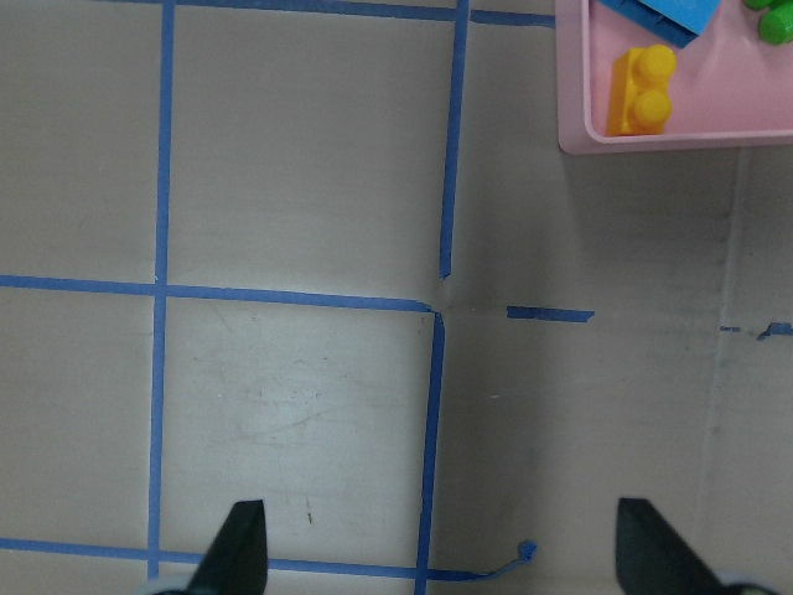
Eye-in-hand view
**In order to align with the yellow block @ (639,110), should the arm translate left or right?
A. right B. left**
A

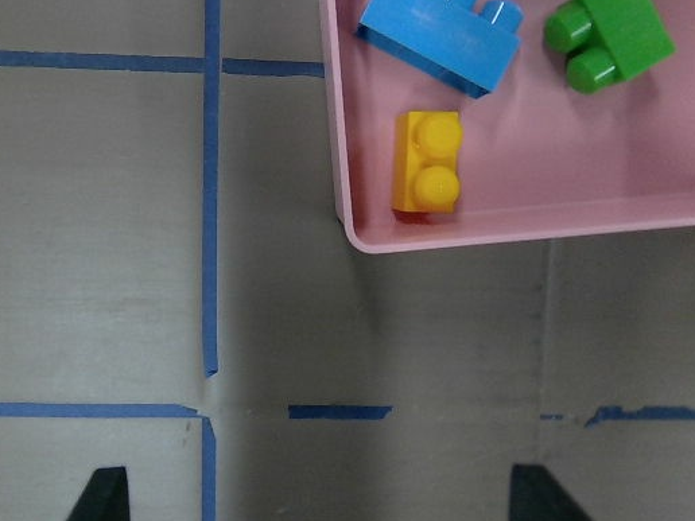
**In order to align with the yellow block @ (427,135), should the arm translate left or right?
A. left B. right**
B

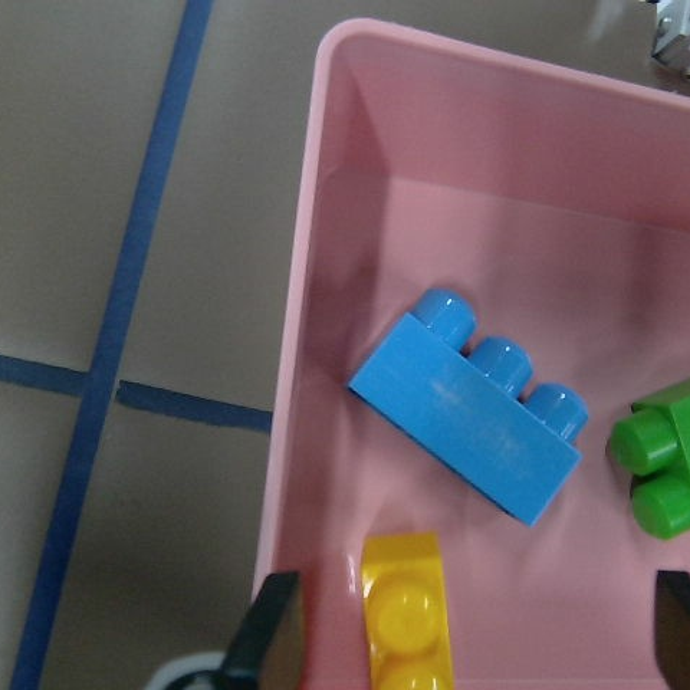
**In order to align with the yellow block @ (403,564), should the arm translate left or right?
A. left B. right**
A

